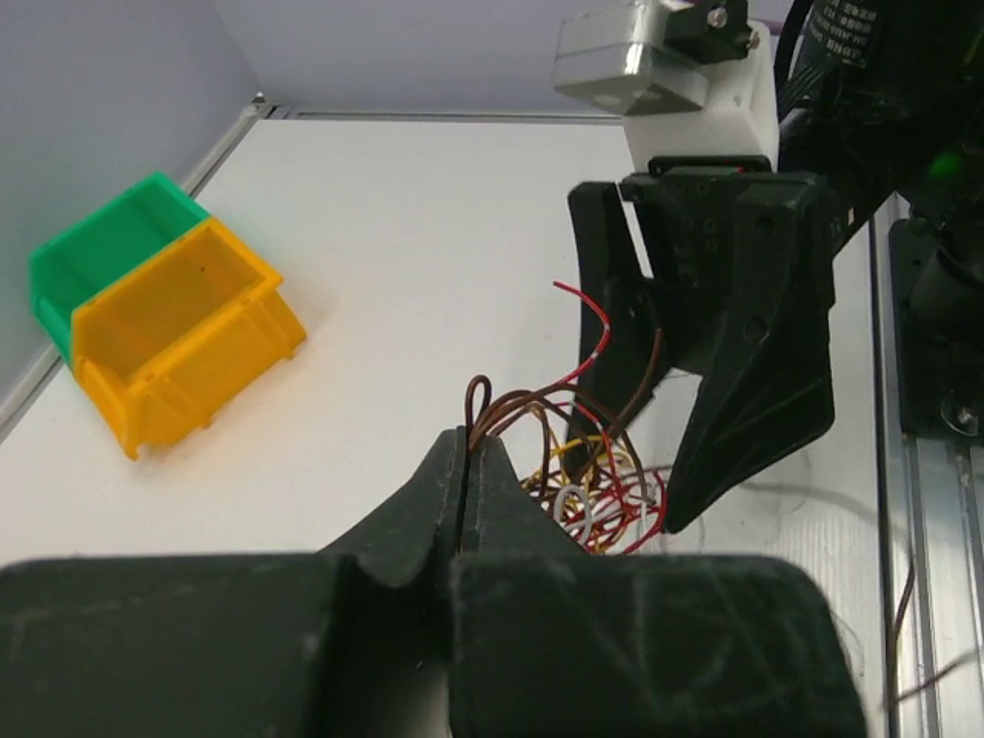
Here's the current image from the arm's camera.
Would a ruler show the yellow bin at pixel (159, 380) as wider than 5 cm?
yes
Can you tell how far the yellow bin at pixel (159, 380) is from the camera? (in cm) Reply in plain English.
Looking through the camera, the yellow bin at pixel (159, 380) is about 44.4 cm away.
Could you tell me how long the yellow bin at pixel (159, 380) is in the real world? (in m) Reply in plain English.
Taking its longest dimension, the yellow bin at pixel (159, 380) measures about 0.190 m.
